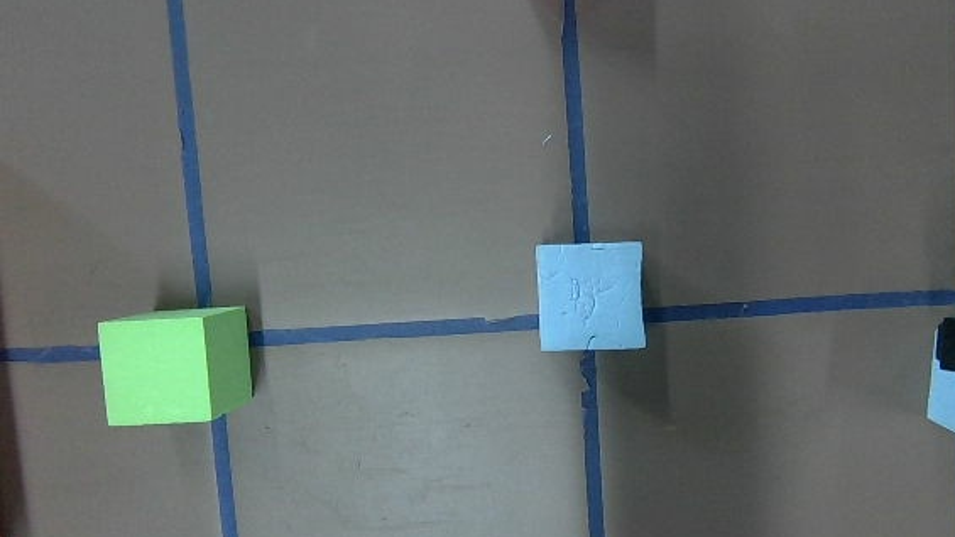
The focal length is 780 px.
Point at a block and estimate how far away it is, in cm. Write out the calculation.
Pixel: (174, 367)
Edges: (171, 310), (180, 421)
Size in the image = sqrt((180 - 171)**2 + (421 - 310)**2) = 111 px
Real size ~ 6.3 cm
Distance = focal length * real size / size in the image = 780 * 6.3 / 111 = 44.3 cm
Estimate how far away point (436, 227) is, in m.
0.490
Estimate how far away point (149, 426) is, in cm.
50.5
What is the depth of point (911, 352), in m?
0.495
